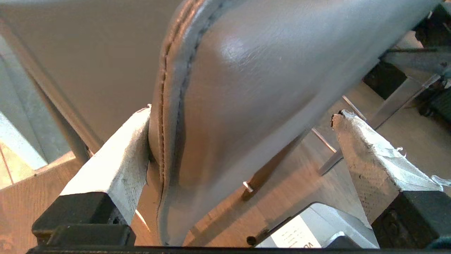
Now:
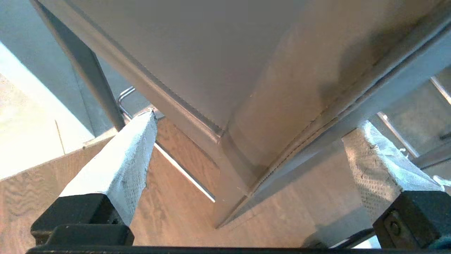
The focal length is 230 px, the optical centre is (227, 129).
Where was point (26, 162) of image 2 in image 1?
out of view
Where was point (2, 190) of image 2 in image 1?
out of view
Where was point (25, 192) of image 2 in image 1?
out of view
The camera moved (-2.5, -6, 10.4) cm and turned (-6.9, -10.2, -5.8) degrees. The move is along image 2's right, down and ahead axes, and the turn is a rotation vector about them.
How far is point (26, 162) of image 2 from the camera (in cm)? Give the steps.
Match in image 1: out of view, so can't triangulate
Depth ≈ 67.0 cm
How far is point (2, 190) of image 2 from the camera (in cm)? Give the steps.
Match in image 1: out of view, so can't triangulate
Depth ≈ 63.6 cm
